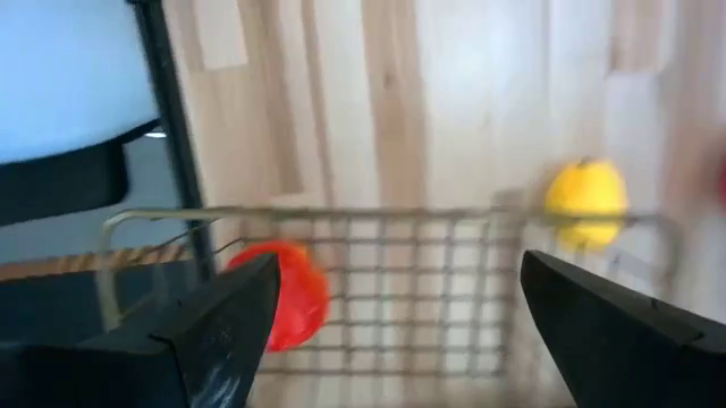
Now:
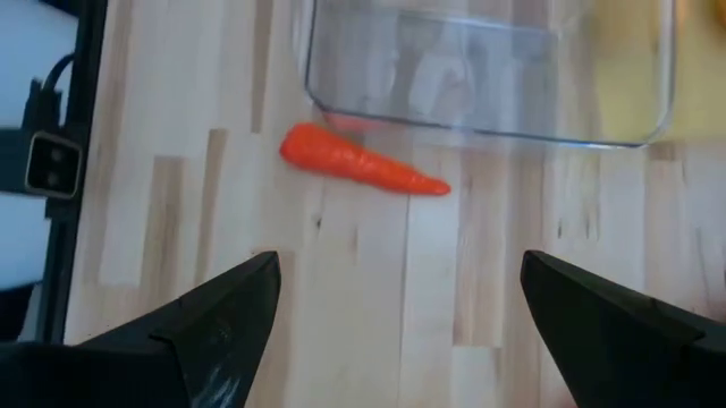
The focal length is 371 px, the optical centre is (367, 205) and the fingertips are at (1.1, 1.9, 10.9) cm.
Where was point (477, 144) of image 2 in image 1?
out of view
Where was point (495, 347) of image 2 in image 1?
[658, 71]
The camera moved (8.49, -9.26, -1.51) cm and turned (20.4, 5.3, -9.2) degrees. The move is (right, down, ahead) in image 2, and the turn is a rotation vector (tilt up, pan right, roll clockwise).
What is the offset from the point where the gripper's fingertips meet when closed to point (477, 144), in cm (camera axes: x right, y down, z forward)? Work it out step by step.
In image 1: out of view, so can't triangulate
Depth by eye ≈ 33.3 cm
Right of the camera = (x - centre x) * depth / focal length = (477 - 367) * 33.3 / 371 = 9.9 cm
Down from the camera = (y - centre y) * depth / focal length = (144 - 205) * 33.3 / 371 = -5.5 cm
Offset = (right, down, depth) - fingertips = (9.9, -5.5, 33.3) - (1.1, 1.9, 10.9) = (8.8, -7.4, 22.4) cm
If I closed now, would that point be between the fingertips? no
